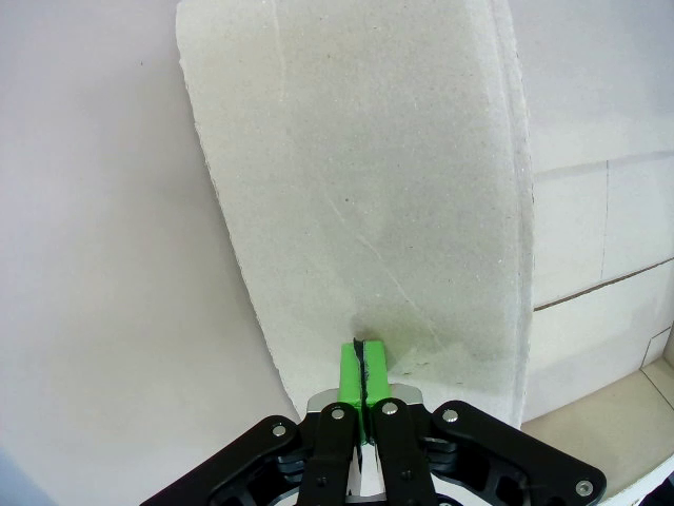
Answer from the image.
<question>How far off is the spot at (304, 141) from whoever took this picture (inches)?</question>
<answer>5.2 inches or so.</answer>
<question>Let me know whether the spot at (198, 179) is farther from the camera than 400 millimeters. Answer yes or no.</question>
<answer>No.</answer>
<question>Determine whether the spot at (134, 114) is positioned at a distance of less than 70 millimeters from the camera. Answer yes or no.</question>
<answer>No.</answer>
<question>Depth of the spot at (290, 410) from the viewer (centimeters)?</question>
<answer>It's about 25.1 centimeters away.</answer>
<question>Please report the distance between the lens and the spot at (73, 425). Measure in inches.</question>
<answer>Approximately 9.7 inches.</answer>
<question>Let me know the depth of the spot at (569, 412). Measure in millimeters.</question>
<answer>It's about 275 millimeters away.</answer>
